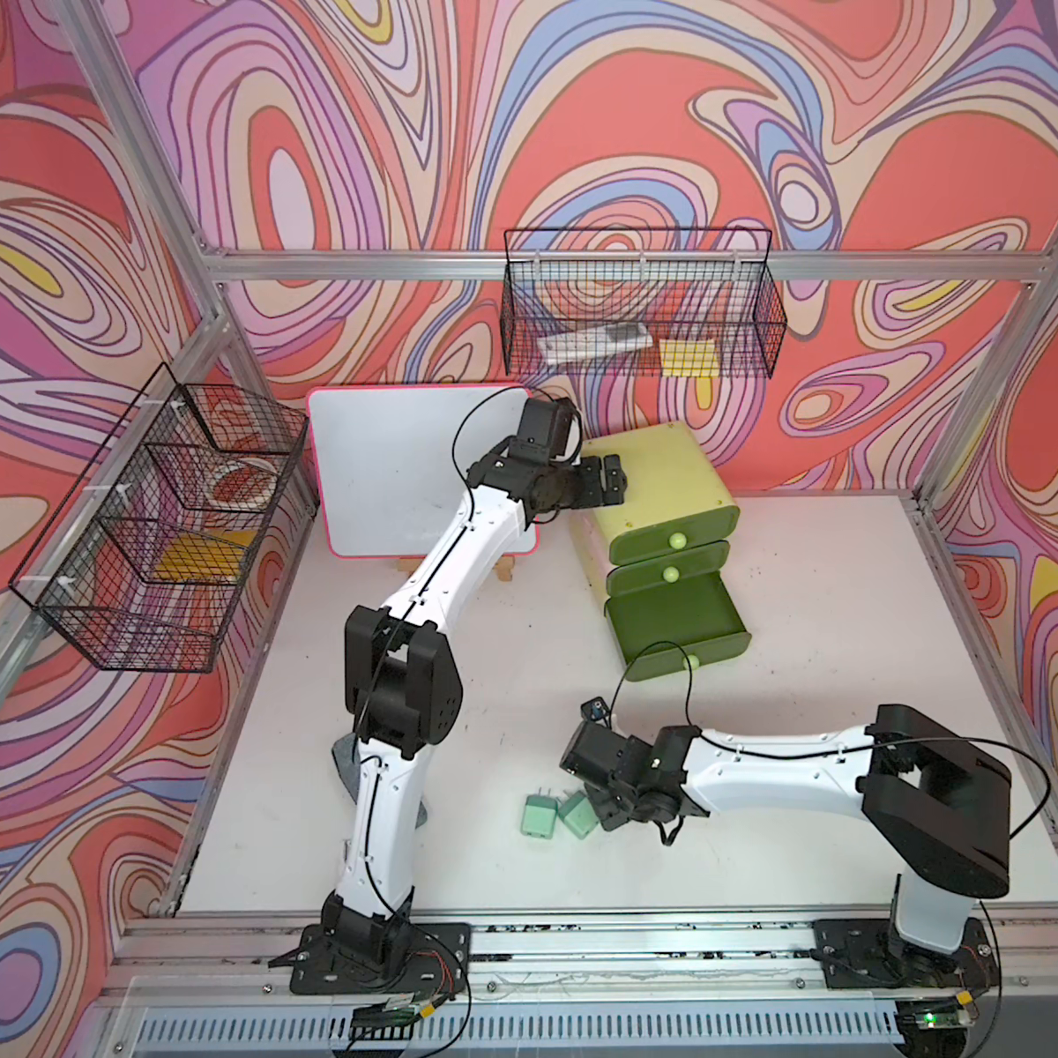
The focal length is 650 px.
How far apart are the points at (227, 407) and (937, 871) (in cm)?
102.8
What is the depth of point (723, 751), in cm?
58.4
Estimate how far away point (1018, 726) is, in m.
0.975
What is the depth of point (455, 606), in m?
0.597
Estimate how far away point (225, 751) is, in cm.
96.4
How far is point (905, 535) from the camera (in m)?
1.181
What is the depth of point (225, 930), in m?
0.781
